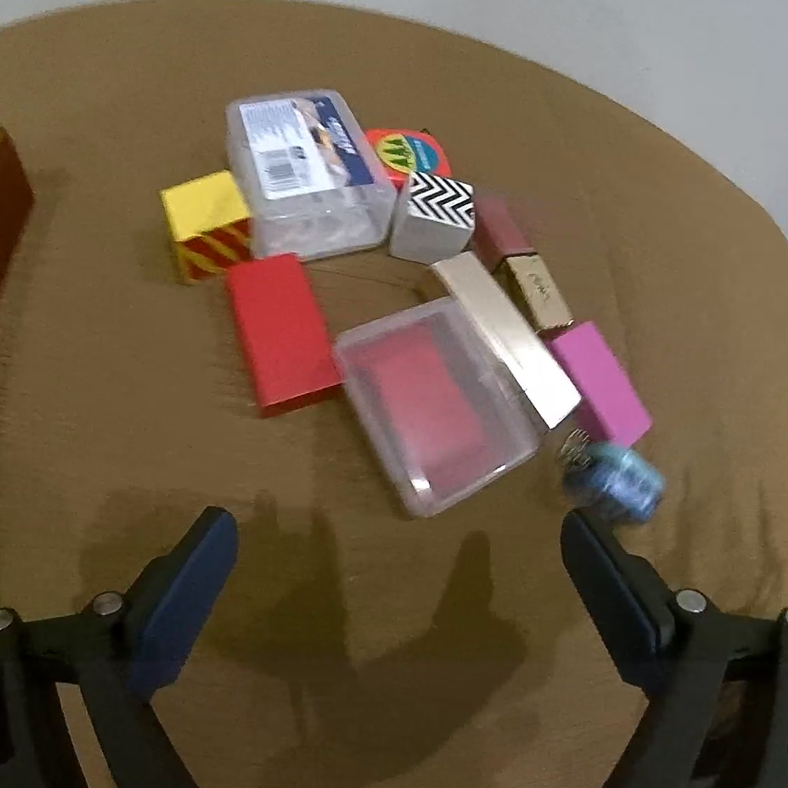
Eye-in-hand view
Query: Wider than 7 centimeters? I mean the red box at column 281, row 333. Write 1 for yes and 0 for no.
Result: 0
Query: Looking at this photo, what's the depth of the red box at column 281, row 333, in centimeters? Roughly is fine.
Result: 15 centimeters.
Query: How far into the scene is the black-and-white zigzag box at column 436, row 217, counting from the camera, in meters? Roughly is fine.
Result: 0.17 meters.
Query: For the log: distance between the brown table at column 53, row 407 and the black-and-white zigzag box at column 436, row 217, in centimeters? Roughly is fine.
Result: 17 centimeters.
